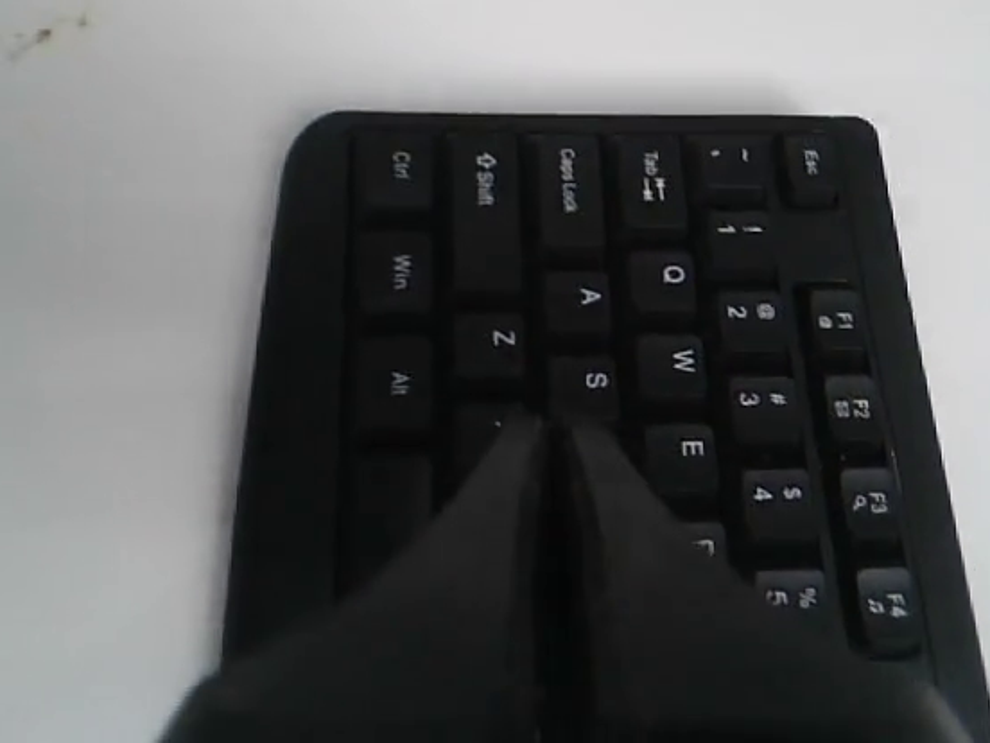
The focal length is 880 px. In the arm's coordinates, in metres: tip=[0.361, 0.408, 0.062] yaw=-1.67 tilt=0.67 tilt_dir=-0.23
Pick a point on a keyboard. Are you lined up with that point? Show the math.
Keyboard: pixel (684, 284)
Spot straight below the gripper: (505, 537)
Gap right in the picture ≈ 0.036 m
Gap up in the picture ≈ 0.052 m
Picture right, in the arm's axes = (cos(yaw), sin(yaw)) = (cos(-1.67), sin(-1.67)) = (-0.099, -0.995)
Picture up, in the arm's axes = (-sin(yaw), cos(yaw)) = (0.995, -0.099)
Move = gap right · picture right + gap up · picture up = 0.036 · (-0.099, -0.995) + 0.052 · (0.995, -0.099) = (0.048, -0.041) m
New position = tip + move = (0.361, 0.408) + (0.048, -0.041) = (0.409, 0.367) m
Length of the move = √(0.048² + (-0.041)²) = 0.063 m
Lined up (within 0.02 m)? 0.063 ≥ 0.02, so no
